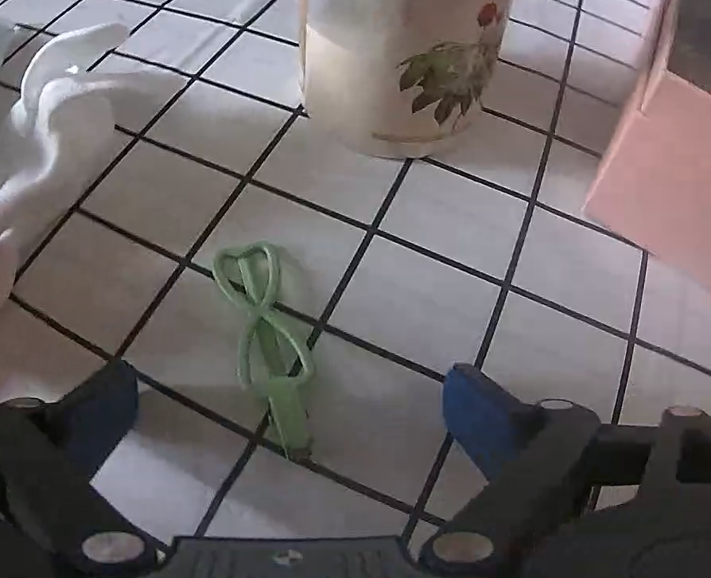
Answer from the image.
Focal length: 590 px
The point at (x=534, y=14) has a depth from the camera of 10.9 inches.
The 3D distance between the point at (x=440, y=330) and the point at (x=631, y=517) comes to 4.7 inches.
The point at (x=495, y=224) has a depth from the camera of 7.9 inches.
